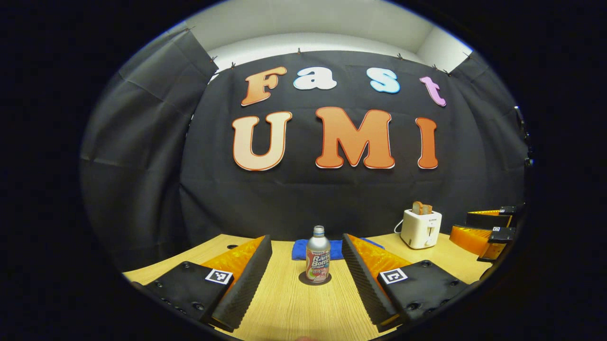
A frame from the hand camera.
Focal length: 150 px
depth at the point at 227,151 ... 0.682 metres
z offset the point at 254,180 from the bottle at pixel 317,261 ... 0.341 metres
distance the bottle at pixel 317,261 to the point at 421,201 ... 0.607 metres
the point at 421,201 vs the point at 222,103 closest ... the point at 421,201
